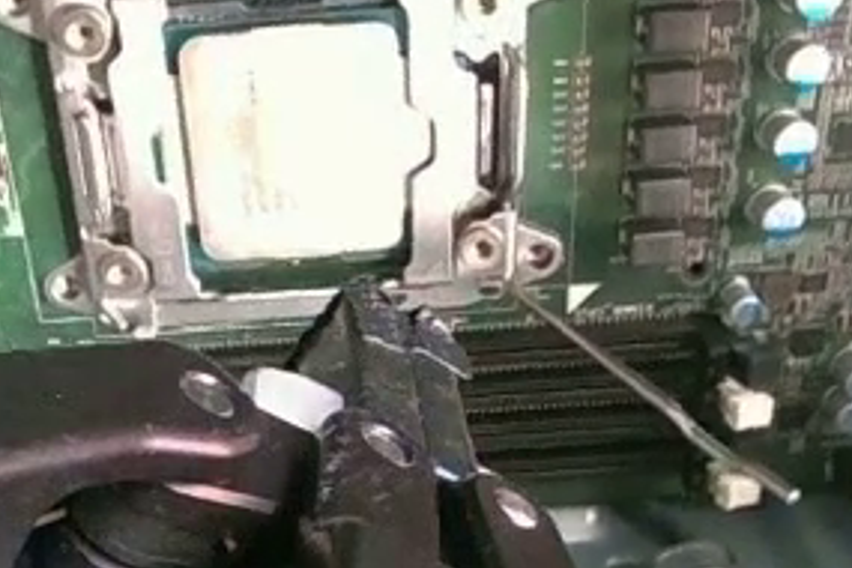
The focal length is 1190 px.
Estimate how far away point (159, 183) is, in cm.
21.9
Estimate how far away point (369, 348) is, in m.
0.142
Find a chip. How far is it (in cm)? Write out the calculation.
Position in the image: (309, 136)
Edge pixels: (189, 153), (430, 129)
Span in the image = √((430 − 189)² + (153 − 129)²) = 242 px
True span ≈ 4.4 cm
Distance from the camera = focal length × true span ÷ span in the image = 1190 × 4.4 ÷ 242 = 21.6 cm
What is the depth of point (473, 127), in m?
0.215
